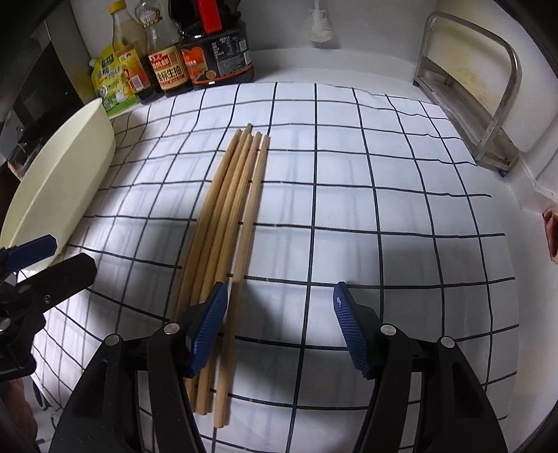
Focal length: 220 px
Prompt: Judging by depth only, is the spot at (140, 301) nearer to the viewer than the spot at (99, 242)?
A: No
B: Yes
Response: B

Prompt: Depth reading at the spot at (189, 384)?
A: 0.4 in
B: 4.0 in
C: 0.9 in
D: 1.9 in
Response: B

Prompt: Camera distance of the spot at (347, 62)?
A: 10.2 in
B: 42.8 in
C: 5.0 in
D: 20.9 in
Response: A

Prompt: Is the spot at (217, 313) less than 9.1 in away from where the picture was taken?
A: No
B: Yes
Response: B

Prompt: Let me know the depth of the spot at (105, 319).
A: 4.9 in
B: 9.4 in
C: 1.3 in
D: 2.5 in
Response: A

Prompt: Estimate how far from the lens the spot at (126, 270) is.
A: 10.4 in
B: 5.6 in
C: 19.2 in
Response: B

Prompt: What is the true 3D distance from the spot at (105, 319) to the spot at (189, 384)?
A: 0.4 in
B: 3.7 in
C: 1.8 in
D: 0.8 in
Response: B

